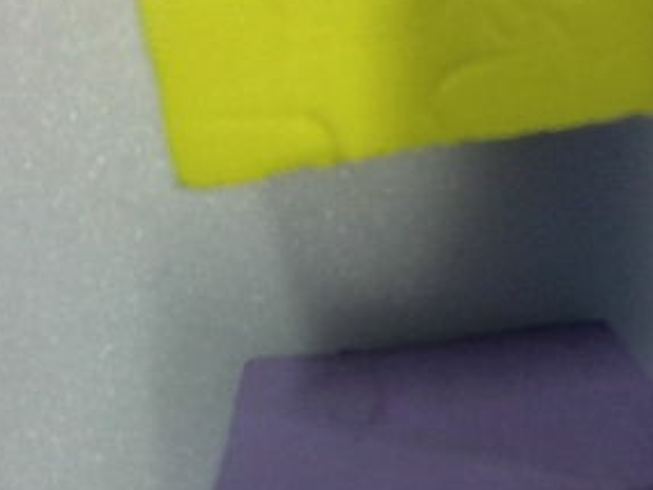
depth of the surface at column 26, row 272
Tell me briefly. -> 185 mm, roughly.
How much distance separates the camera from the surface at column 26, row 415? Tell me briefly. -> 190 mm.
Tell me if the surface at column 10, row 468 is nearer to the camera than 80 mm. -> No
How far does the surface at column 277, row 295 lie from the point of view of this shot? Tell me briefly. -> Maybe 184 mm.
Could you estimate how far the surface at column 398, row 314 is from the camera? Tell me briefly. -> Roughly 185 mm.
Camera distance of the surface at column 134, row 309? Tell me briefly. -> The surface at column 134, row 309 sits about 186 mm away.
If I'm looking through this camera, how far away is the surface at column 120, row 8? Tell me briefly. -> Approximately 176 mm.
I need the actual distance from the surface at column 26, row 272 to the surface at column 10, row 468, not the on-screen one. Tell me briefly. -> I get 36 mm.
